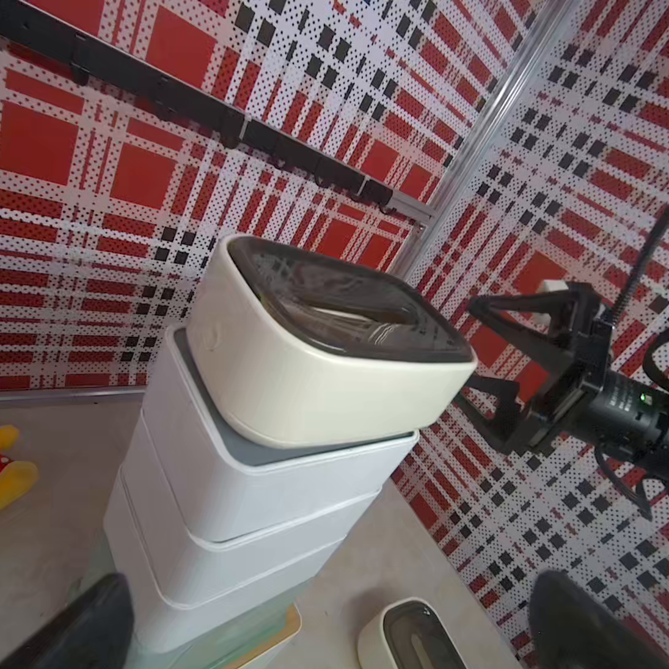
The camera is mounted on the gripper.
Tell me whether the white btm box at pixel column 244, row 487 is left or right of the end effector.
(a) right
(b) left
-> b
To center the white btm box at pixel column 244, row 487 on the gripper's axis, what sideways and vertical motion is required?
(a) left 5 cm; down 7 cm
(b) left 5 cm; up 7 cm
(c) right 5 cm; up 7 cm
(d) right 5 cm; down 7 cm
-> a
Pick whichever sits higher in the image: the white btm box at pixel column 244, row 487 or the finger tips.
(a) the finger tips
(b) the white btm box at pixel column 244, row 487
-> b
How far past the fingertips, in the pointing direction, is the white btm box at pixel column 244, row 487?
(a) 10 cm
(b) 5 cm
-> a
